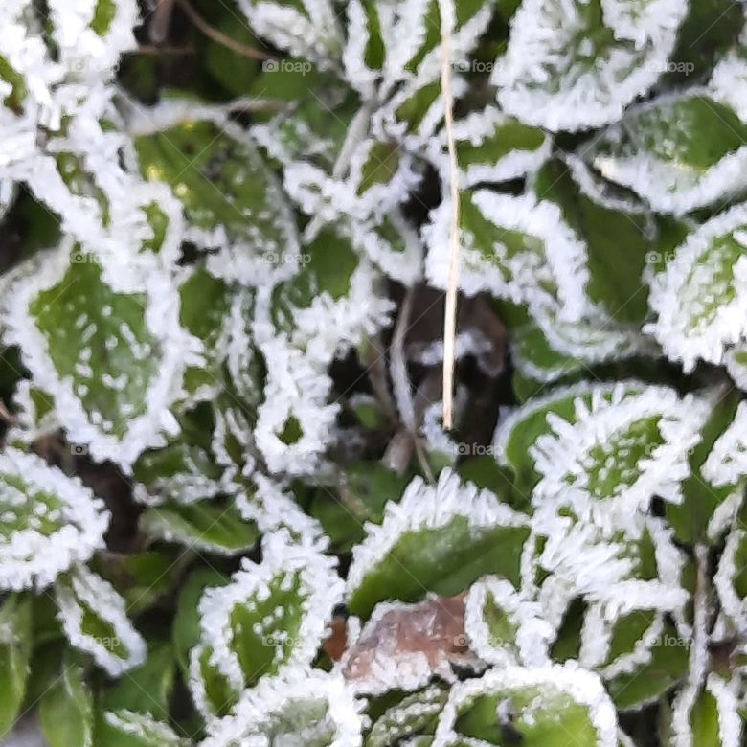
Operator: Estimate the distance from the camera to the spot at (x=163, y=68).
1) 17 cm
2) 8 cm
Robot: 1
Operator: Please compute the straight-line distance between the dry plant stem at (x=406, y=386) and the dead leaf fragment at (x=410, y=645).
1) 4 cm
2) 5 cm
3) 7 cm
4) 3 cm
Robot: 4
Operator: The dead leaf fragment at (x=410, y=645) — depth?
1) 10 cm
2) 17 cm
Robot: 2
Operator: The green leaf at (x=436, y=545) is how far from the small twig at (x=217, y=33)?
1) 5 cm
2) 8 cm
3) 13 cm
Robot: 1
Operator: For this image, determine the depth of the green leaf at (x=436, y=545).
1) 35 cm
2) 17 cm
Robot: 2
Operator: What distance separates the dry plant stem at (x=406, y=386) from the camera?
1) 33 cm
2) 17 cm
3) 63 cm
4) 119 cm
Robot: 2
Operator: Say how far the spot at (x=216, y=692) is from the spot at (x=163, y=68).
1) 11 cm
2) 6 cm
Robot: 2
